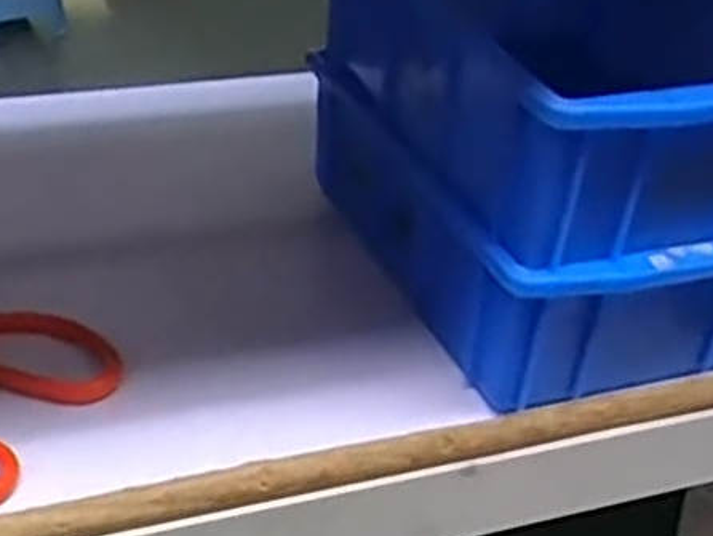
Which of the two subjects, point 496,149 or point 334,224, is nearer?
point 496,149

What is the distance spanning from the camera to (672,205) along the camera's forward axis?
379 mm

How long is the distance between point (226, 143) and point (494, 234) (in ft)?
0.672

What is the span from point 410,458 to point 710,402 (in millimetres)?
127

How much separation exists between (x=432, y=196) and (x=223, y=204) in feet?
0.546

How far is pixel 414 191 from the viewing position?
438 millimetres

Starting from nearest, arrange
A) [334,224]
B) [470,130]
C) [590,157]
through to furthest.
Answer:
1. [590,157]
2. [470,130]
3. [334,224]

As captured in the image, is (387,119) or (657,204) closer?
(657,204)

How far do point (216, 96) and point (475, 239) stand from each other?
0.212m

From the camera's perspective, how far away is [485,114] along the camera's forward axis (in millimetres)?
385

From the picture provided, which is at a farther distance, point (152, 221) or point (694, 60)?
point (152, 221)

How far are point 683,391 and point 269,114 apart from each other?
229 millimetres

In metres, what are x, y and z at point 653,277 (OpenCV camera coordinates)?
(0.098, 0.003, 0.385)

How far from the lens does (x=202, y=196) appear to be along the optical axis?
22.31 inches

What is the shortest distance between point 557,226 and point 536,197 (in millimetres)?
11

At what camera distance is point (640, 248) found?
386 millimetres

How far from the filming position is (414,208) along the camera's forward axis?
44.2 cm

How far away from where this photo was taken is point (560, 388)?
1.358 feet

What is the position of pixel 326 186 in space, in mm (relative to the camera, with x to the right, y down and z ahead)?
(-13, -36, 523)

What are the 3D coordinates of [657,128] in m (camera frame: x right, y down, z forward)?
(0.089, -0.041, 0.348)

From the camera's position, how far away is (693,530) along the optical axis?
637 millimetres

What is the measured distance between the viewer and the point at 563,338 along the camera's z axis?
1.305 feet

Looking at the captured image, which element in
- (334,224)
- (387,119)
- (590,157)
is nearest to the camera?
(590,157)
